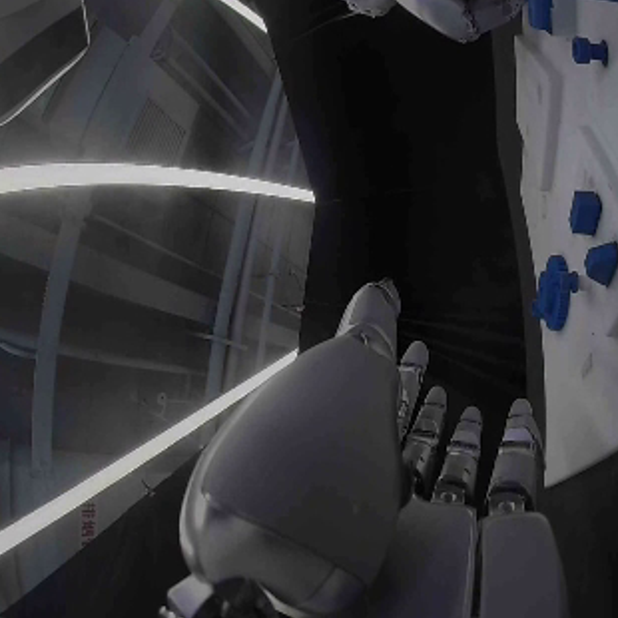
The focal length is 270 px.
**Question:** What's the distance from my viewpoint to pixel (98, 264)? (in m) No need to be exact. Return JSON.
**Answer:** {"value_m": 1.8}

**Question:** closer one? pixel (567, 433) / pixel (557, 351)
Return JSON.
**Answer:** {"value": "pixel (567, 433)"}

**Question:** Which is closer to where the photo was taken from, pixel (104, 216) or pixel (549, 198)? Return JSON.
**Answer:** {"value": "pixel (549, 198)"}

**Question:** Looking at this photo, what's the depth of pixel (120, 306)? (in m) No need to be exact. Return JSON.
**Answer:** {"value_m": 1.9}

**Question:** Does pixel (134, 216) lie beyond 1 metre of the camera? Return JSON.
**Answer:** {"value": true}

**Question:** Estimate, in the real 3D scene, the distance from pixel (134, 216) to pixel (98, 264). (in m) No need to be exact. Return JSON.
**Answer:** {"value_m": 0.4}

